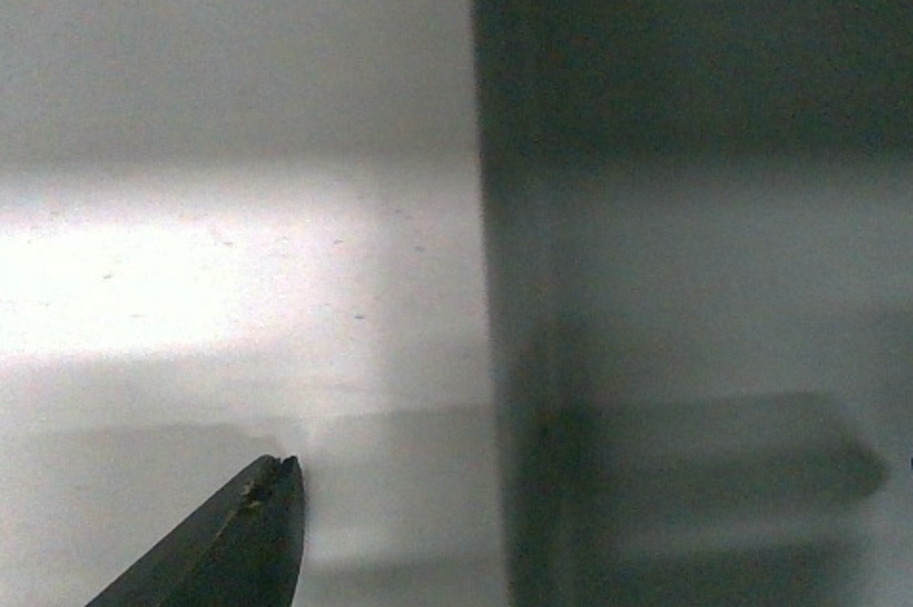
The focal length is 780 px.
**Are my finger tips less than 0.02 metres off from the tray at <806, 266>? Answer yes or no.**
no

